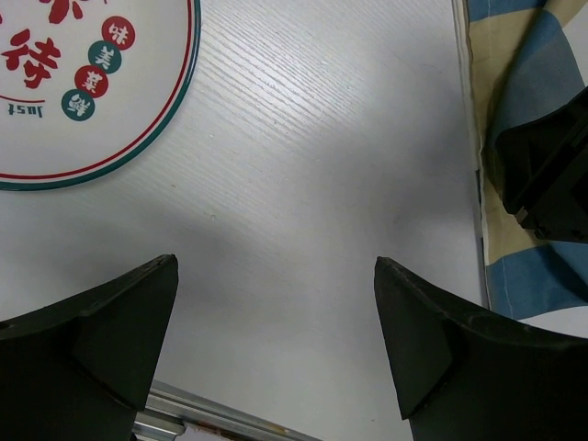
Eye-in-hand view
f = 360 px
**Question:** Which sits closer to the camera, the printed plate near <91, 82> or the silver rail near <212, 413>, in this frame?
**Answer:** printed plate

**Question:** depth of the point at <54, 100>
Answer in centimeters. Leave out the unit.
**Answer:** 21.6

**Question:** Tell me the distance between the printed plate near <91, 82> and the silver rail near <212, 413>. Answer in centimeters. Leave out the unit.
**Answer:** 26.0

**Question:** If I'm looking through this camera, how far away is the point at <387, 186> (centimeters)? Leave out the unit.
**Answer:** 27.9

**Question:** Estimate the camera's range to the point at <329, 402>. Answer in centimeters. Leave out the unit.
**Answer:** 31.7

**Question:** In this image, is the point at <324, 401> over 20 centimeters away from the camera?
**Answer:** Yes

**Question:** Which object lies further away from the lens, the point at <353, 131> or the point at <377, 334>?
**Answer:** point at <377, 334>

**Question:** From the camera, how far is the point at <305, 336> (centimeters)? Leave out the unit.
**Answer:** 29.5

